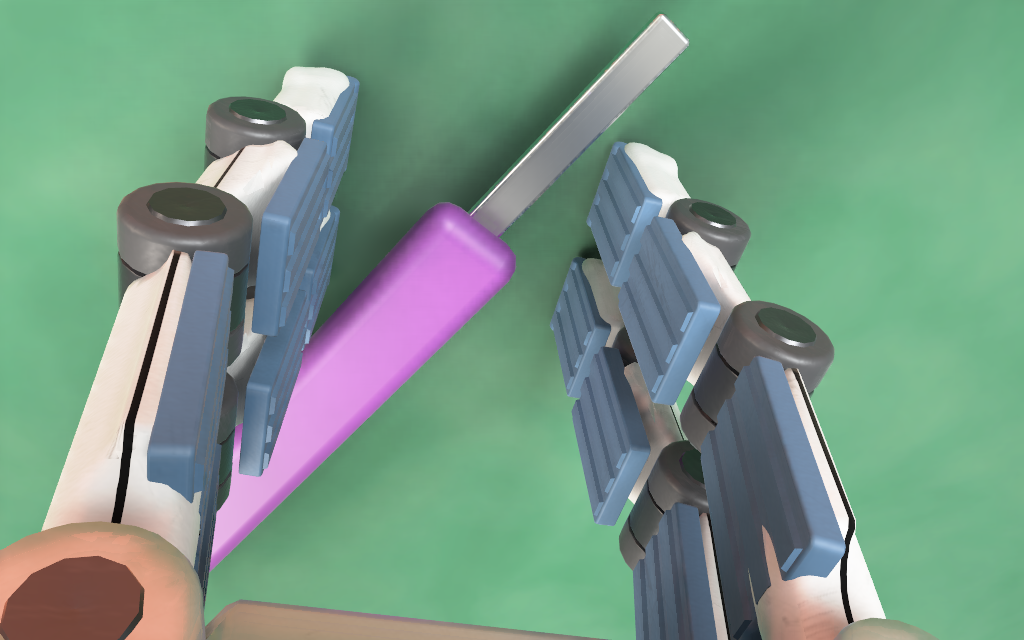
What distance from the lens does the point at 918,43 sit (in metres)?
0.150

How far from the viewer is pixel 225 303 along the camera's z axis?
82 millimetres

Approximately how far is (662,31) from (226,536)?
0.493 feet

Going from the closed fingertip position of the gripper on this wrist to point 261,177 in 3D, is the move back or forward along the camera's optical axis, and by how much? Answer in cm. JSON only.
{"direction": "back", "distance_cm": 4.3}

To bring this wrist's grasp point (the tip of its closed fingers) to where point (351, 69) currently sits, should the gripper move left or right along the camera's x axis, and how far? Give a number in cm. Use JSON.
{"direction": "left", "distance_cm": 2.2}

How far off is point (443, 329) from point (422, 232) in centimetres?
2.2

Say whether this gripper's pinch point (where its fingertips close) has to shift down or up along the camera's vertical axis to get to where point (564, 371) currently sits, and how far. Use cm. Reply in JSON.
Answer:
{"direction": "down", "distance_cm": 2.3}

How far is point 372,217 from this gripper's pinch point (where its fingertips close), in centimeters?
2.8

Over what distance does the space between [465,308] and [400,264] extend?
0.052ft

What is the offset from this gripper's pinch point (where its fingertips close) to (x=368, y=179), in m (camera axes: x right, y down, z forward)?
(-0.021, -0.018, 0.011)

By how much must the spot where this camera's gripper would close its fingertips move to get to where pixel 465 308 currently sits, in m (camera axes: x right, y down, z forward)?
(0.000, 0.010, 0.005)

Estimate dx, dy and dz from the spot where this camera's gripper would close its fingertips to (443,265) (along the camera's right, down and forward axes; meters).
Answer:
(-0.004, 0.001, -0.001)

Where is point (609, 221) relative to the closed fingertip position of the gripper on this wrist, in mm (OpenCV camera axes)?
(28, -7, 1)

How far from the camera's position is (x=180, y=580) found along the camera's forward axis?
51 mm

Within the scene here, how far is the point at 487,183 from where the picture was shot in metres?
0.161

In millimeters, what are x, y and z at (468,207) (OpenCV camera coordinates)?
(-9, -24, 164)

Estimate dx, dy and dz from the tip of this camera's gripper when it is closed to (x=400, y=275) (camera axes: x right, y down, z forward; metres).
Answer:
(-0.013, 0.003, 0.000)

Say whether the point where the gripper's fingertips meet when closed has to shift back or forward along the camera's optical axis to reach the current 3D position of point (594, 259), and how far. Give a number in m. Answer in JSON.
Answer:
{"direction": "forward", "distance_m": 0.022}

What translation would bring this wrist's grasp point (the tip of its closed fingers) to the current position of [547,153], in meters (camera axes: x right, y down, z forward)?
(0.016, -0.019, -0.007)

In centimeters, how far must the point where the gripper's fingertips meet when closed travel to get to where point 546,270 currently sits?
3.1
